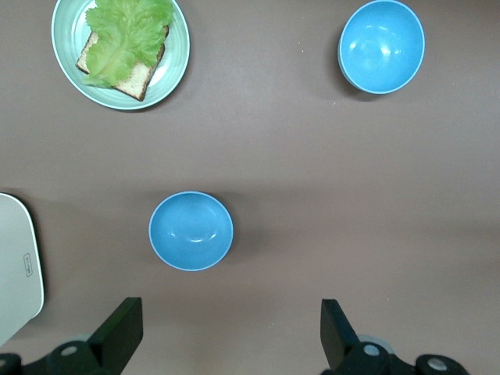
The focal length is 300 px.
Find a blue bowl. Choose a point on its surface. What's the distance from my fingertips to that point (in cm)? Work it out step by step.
Where the fingertips would meet: pixel (233, 305), depth ≈ 16.4 cm
Blue bowl: pixel (383, 39), depth ≈ 48.6 cm
Forward = object depth − fingertip depth = 48.6 − 16.4 = 32.2 cm
Right of the fingertips ≈ 22.2 cm
Down from the fingertips ≈ -30.7 cm
Total distance = √(forward² + right² + down²) = √(32.2² + 22.2² + (-30.7)²) = 49.7 cm
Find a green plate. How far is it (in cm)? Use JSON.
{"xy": [70, 27], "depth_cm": 45.2}
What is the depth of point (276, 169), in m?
0.53
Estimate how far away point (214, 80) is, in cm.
49.2
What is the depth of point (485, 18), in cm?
50.4
